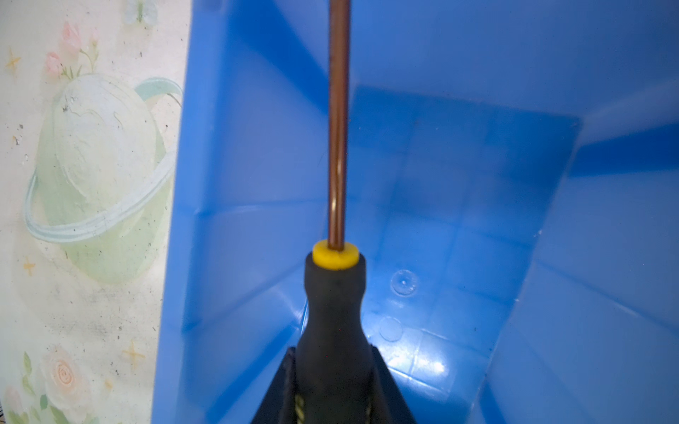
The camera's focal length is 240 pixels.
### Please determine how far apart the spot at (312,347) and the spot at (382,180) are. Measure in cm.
Approx. 11.6 centimeters

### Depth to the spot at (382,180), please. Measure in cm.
Approx. 16.2 centimeters

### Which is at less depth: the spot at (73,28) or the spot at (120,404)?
The spot at (73,28)

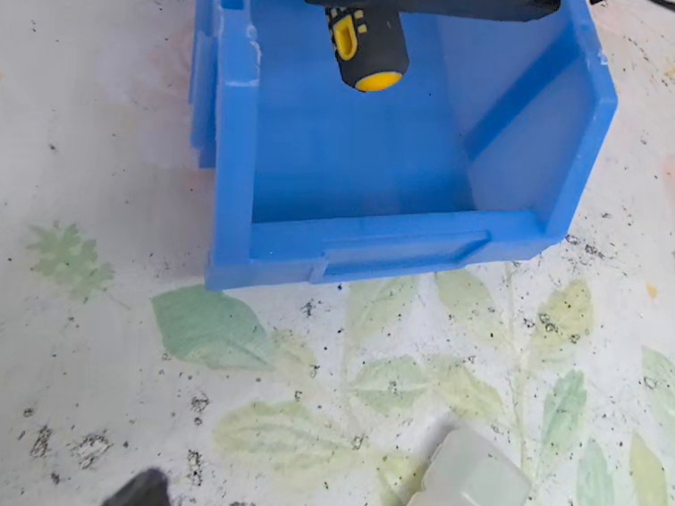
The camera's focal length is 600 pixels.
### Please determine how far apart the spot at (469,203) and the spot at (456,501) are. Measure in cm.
Approx. 13.3 centimeters

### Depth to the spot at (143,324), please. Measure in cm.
Approx. 26.4 centimeters

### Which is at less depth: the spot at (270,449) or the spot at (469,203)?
The spot at (270,449)

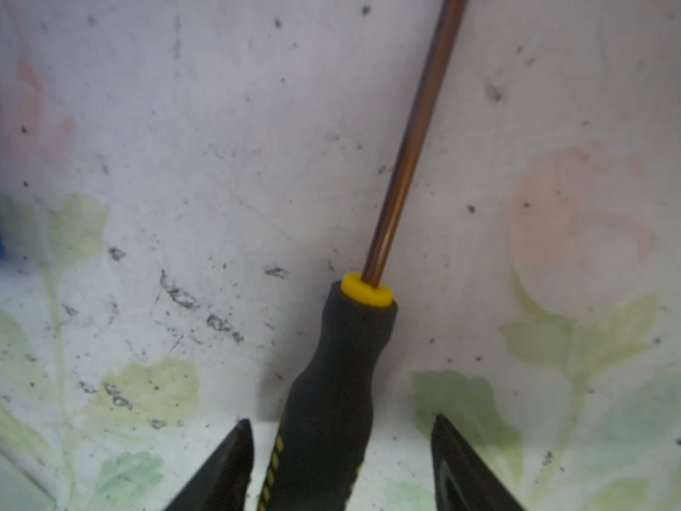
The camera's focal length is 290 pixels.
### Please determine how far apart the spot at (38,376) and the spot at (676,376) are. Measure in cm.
Approx. 22.0 centimeters

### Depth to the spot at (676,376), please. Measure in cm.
Approx. 8.2 centimeters

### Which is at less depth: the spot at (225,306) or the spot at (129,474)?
The spot at (225,306)

